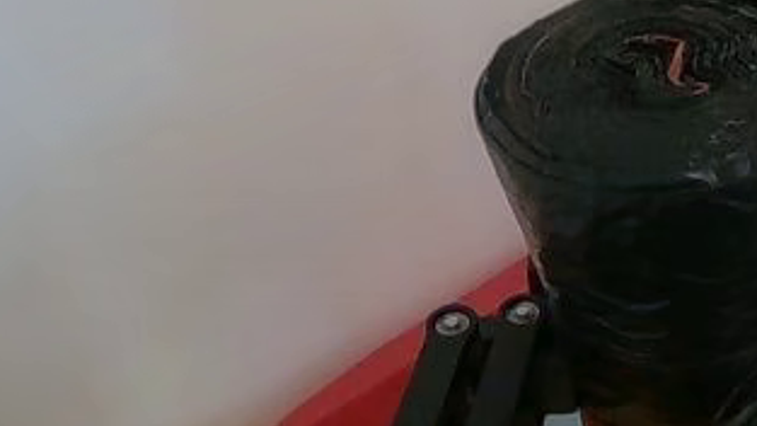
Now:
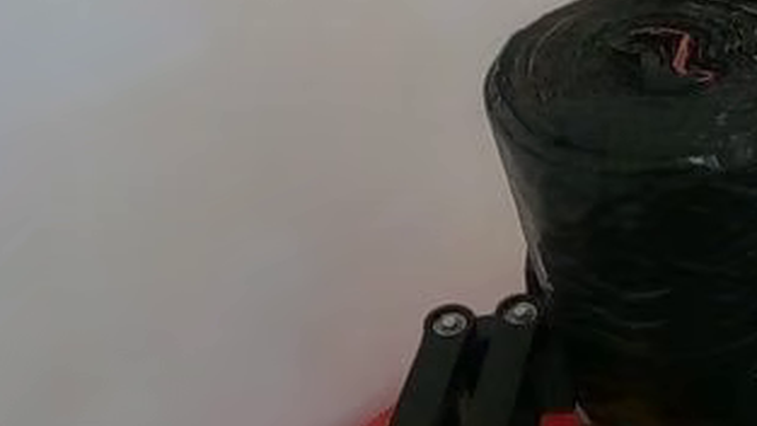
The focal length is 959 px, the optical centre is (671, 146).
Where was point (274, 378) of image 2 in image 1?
[420, 213]
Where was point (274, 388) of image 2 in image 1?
[420, 223]
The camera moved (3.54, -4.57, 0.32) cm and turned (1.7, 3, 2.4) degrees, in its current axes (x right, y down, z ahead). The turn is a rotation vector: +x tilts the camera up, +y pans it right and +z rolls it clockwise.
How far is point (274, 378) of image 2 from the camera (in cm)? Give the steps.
Match in image 1: (420, 213)
Lens distortion: small
With the camera's turn undone = (420, 213) rotated by (-1.7, -3, -2.4) degrees = (369, 255)
Disparity in y = 255 - 378 = -123 px
Pixels from centre = 255 - 146 = 109 px
Depth = (focal length * move down - pixels from centre * move ahead) / disparity = (959 * (-4.57) - 109 * 0.32) / (-123) = (-4382.63 - 34.88) / (-123) = -4417.51 / (-123) = 35.9 cm
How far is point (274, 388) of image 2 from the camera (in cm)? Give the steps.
Match in image 1: (420, 223)
Lens distortion: small
With the camera's turn undone = (420, 223) rotated by (-1.7, -3, -2.4) degrees = (369, 265)
Disparity in y = 265 - 388 = -123 px
Pixels from centre = 265 - 146 = 119 px
Depth = (focal length * move down - pixels from centre * move ahead) / disparity = (959 * (-4.57) - 119 * 0.32) / (-123) = (-4382.63 - 38.08) / (-123) = -4420.71 / (-123) = 35.9 cm
